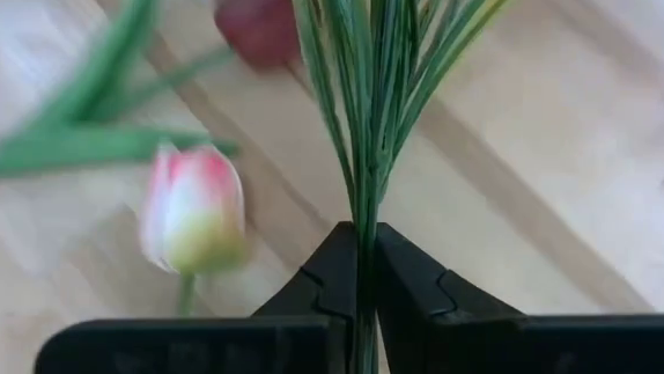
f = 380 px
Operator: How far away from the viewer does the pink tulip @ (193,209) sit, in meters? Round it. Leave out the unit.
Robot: 0.13
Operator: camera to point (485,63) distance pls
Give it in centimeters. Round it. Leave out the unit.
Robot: 18
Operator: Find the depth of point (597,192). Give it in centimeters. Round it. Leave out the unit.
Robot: 16
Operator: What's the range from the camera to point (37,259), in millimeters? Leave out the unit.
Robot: 148
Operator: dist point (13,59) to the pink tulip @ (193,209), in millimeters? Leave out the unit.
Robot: 119
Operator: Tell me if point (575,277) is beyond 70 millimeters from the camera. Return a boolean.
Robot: true
